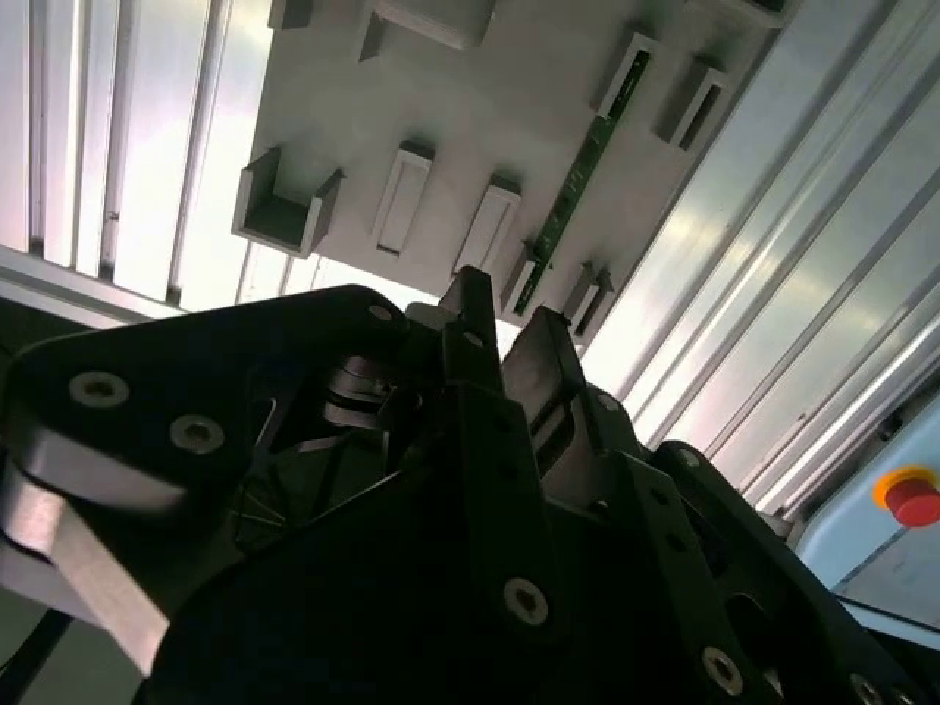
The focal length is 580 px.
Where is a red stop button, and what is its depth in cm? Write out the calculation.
Location: (912, 500)
Endpoints: (912, 479), (912, 528)
Apparent size = 528 − 479 = 49 px
Physical size ≈ 2.9 cm
Depth = focal length × physical size ÷ apparent size = 580 × 2.9 ÷ 49 = 34.3 cm
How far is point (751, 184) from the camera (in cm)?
29.8
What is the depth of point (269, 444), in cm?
9.7
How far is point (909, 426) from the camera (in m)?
0.344
